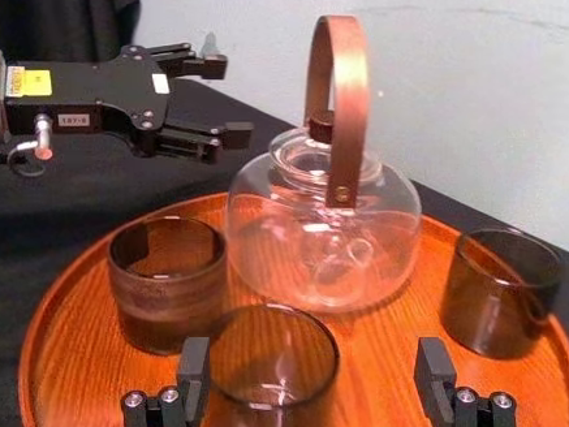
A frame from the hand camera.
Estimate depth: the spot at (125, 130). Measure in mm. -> 336 millimetres
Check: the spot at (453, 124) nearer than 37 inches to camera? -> yep
